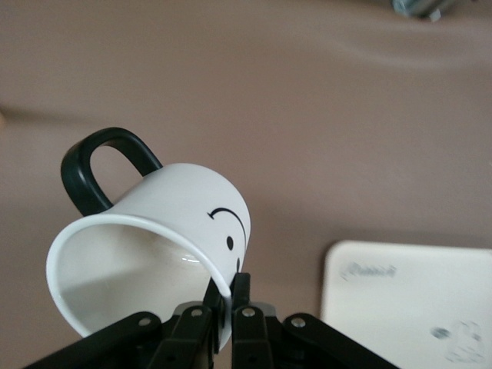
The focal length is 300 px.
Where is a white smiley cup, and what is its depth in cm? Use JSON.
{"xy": [146, 253], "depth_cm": 20.3}
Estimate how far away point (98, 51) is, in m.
0.437
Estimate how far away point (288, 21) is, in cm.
46.5
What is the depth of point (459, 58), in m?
0.490
